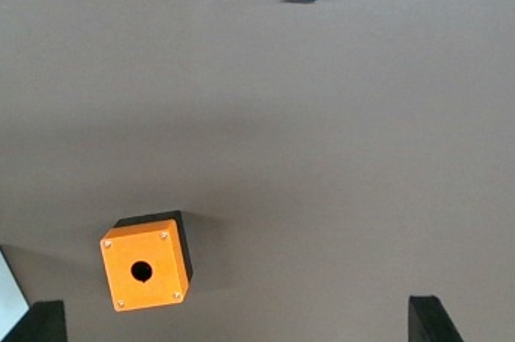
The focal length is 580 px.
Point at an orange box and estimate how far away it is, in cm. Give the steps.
Position in the image: (144, 251)
Opposite edges: (139, 216), (153, 306)
Size in pixels = sqrt((153 - 139)^2 + (306 - 216)^2) = 91 px
Physical size ≈ 9.5 cm
Distance = focal length * physical size / size in pixels = 580 * 9.5 / 91 = 60.5 cm
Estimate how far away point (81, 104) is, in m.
0.63
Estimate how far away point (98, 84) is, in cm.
62.4
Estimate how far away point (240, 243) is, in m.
0.64
